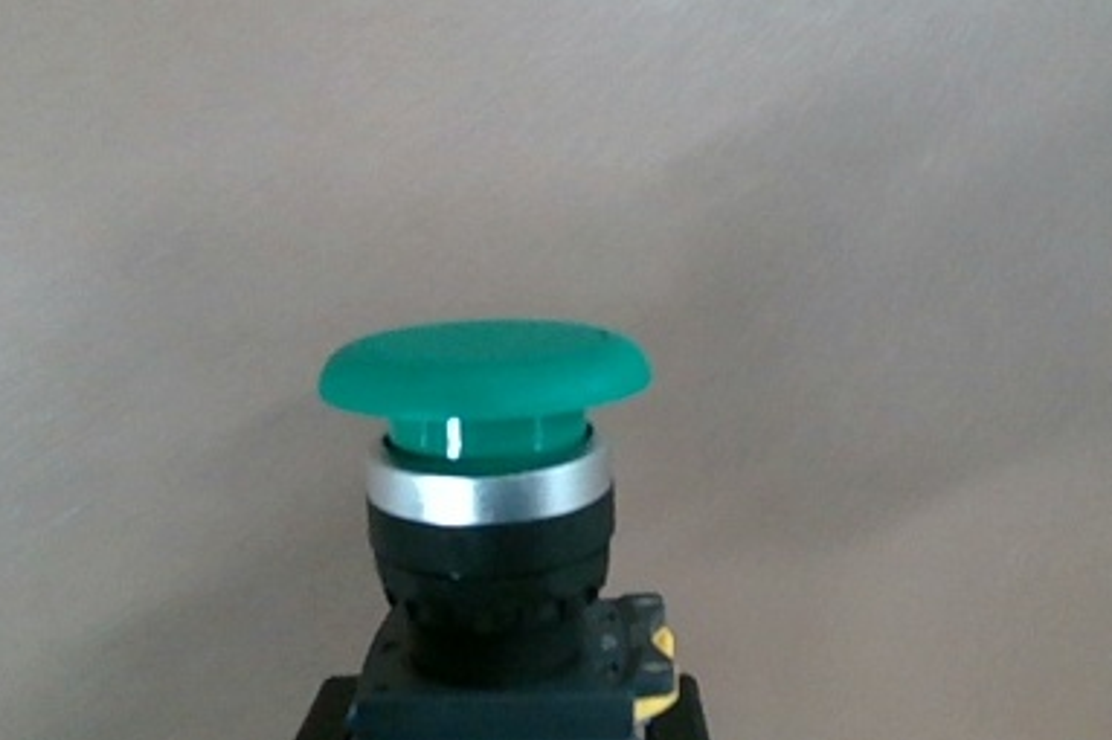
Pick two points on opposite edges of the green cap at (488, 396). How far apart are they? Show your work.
Physical size ≈ 3.6 cm
Endpoints: (323, 396), (628, 396)
Apparent size = 628 − 323 = 305 px
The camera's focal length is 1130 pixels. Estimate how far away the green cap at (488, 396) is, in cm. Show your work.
Depth = focal length × physical size ÷ apparent size = 1130 × 3.6 ÷ 305 = 13.3 cm
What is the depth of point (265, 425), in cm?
21.6
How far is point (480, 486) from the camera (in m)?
0.125
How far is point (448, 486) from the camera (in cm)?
12.5
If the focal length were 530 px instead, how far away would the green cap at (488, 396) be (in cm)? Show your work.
Depth = focal length × physical size ÷ apparent size = 530 × 3.6 ÷ 305 = 6.3 cm
